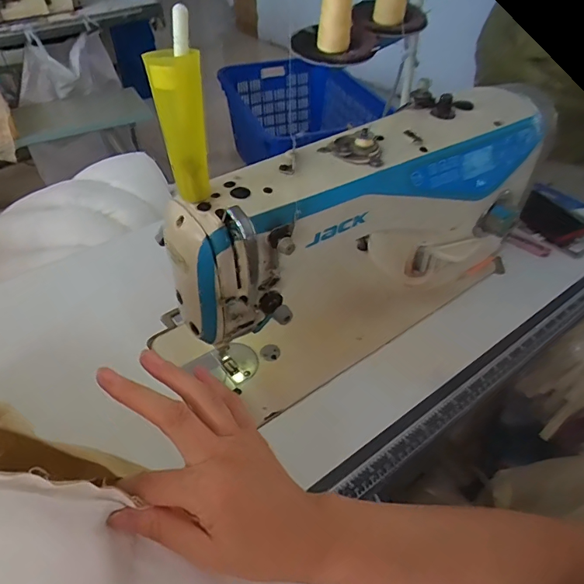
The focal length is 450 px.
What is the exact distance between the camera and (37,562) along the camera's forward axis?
213 mm

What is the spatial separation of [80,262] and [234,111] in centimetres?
162.5

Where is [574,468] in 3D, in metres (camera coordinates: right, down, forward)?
(0.425, 0.266, 0.680)

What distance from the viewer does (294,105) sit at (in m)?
2.548

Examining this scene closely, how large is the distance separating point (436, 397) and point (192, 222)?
0.335m

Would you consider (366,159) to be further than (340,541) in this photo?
Yes

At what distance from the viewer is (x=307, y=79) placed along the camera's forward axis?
2.279 meters

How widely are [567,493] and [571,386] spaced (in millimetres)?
161

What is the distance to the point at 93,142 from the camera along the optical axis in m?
2.054

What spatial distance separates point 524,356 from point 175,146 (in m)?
0.461

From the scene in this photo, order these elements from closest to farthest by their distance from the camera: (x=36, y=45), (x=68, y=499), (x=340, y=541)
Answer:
(x=68, y=499)
(x=340, y=541)
(x=36, y=45)

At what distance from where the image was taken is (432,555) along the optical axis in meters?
0.284

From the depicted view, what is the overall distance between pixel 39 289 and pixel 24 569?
62.2 centimetres

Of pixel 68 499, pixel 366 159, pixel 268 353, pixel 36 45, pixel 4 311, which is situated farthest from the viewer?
pixel 36 45

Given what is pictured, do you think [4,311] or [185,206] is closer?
[185,206]

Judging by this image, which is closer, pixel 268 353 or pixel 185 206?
pixel 185 206

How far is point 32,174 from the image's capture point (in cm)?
188.1

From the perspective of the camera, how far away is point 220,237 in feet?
1.226

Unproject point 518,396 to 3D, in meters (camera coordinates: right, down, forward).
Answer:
(0.409, 0.188, 0.816)

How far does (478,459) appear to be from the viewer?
105.7cm

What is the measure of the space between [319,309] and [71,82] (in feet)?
5.093

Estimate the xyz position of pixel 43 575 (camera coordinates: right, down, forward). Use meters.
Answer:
(-0.118, 0.134, 0.215)

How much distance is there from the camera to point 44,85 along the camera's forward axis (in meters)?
1.633
